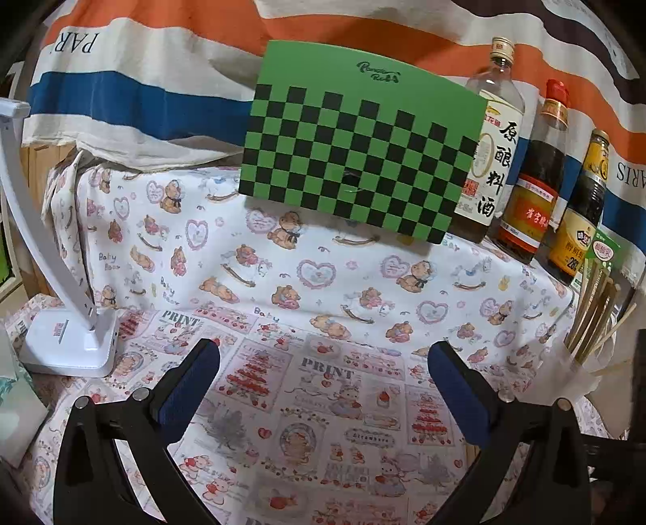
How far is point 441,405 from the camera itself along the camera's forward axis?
21.1 centimetres

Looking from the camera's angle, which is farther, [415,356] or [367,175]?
[415,356]

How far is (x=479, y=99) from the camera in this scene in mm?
125

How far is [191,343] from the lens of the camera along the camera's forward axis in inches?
8.44

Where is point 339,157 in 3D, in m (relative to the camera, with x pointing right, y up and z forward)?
(0.013, 0.081, 0.166)

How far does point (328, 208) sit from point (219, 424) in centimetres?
19.0

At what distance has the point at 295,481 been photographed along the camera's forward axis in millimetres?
127

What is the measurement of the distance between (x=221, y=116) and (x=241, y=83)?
0.05 m

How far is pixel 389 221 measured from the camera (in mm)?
186

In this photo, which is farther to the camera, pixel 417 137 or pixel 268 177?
pixel 268 177

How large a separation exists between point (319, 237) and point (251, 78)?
7.70 inches

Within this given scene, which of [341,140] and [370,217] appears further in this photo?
[370,217]

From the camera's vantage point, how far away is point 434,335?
26.3 centimetres

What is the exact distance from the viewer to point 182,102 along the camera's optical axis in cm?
18.6

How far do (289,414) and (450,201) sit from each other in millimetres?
215

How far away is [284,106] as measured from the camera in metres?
0.15

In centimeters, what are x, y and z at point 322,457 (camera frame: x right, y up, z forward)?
(0.1, -14.3, 14.9)
